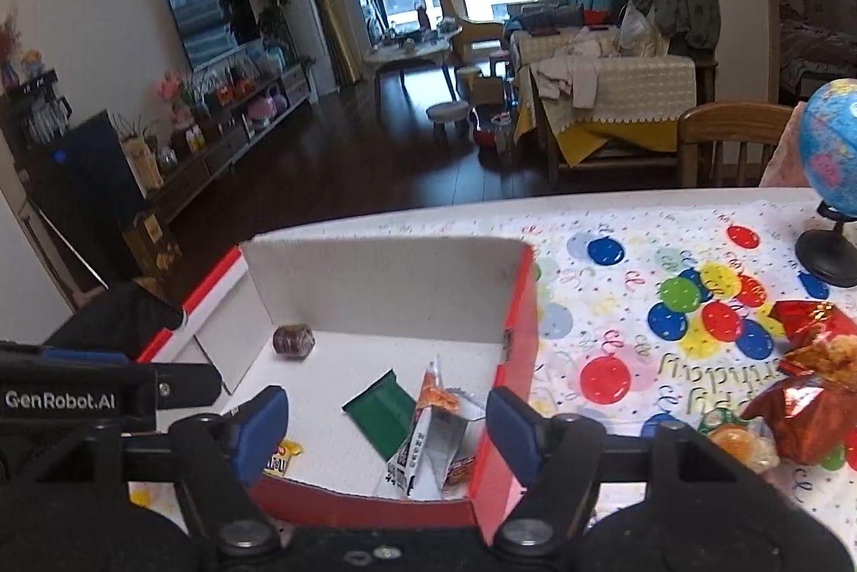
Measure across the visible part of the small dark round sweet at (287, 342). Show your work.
Real span ≈ 4.2 cm
Endpoints: (271, 342), (314, 342)
Span in pixels = 314 - 271 = 43 px
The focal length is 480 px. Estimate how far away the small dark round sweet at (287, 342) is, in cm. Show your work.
Depth = focal length × real span / span in pixels = 480 × 4.2 / 43 = 46.9 cm
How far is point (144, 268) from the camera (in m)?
2.161
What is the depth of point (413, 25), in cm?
396.7
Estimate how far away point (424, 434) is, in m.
0.277
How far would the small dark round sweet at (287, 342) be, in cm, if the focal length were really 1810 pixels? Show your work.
Depth = focal length × real span / span in pixels = 1810 × 4.2 / 43 = 176.8 cm
